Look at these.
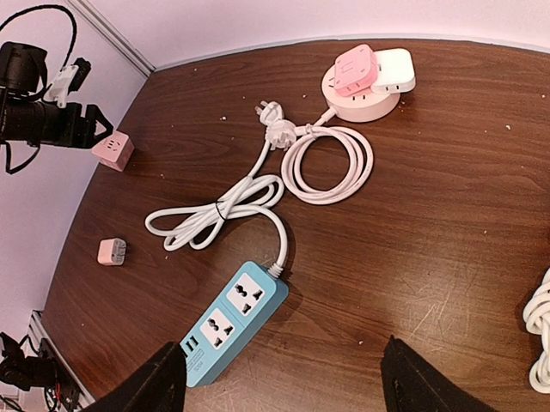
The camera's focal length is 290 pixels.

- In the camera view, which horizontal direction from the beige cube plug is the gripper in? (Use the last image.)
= right
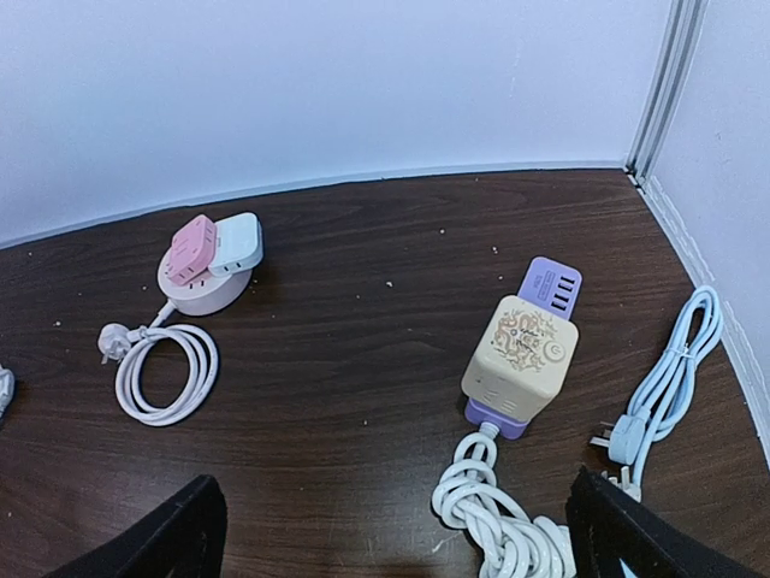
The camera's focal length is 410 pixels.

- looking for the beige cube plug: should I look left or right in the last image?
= right
